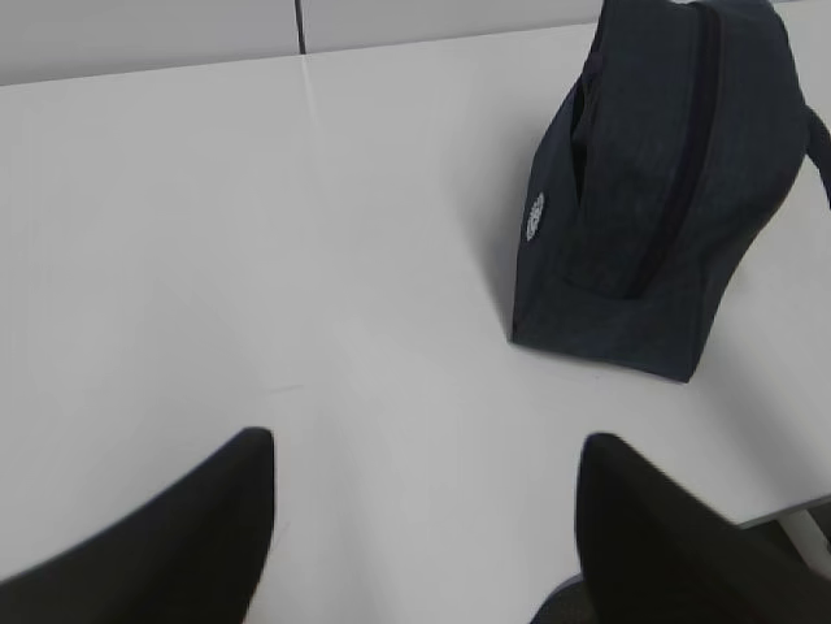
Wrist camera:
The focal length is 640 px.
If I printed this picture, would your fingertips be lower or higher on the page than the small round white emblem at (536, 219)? Lower.
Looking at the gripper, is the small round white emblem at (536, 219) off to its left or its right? Right.
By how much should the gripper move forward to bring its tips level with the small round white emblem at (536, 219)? 29.7 cm.
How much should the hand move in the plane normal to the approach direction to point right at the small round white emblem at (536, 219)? Right 7.3 cm and down 2.7 cm.
